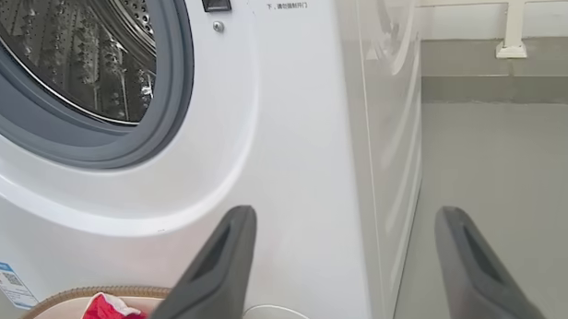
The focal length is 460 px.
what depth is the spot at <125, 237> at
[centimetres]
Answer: approximately 53.5 centimetres
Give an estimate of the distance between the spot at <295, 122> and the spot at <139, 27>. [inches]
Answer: approximately 22.6 inches
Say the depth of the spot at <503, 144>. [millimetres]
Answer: approximately 926 millimetres
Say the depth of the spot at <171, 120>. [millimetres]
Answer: approximately 434 millimetres
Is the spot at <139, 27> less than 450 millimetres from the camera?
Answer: nope
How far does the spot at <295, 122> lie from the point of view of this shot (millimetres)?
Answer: approximately 362 millimetres
